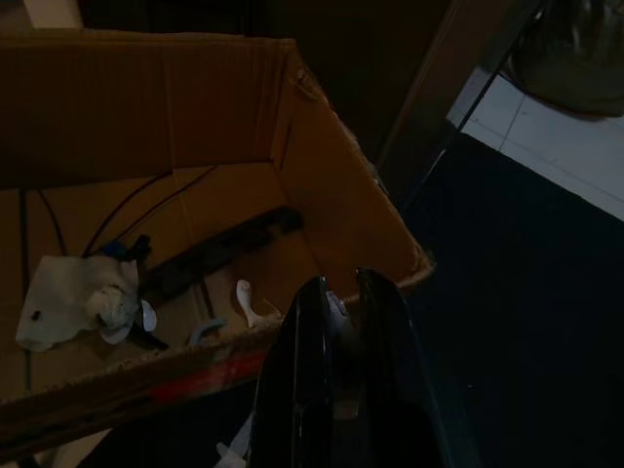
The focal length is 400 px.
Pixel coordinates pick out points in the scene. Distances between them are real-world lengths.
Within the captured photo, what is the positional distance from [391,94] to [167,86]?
0.911 feet

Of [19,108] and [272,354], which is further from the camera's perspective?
[19,108]

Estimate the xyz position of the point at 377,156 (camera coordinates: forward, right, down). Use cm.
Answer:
(58.6, 9.6, -10.5)

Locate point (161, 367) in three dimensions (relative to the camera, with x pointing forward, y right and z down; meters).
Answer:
(0.218, -0.084, 0.077)

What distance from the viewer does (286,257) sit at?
1.497ft

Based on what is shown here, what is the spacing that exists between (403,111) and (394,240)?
0.272 metres

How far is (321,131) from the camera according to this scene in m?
0.387

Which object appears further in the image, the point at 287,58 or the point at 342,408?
the point at 287,58

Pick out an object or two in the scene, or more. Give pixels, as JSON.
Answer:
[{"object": "thin black cable", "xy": [143, 215]}]

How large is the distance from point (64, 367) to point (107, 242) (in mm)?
127

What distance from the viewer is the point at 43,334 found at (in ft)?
1.153

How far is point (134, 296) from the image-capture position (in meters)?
0.384

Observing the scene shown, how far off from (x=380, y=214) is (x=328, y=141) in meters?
0.100

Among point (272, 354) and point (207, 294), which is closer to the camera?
point (272, 354)

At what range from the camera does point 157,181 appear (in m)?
0.477

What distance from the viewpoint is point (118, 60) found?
363 mm

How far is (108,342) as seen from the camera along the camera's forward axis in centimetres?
36.9

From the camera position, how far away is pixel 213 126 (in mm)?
460
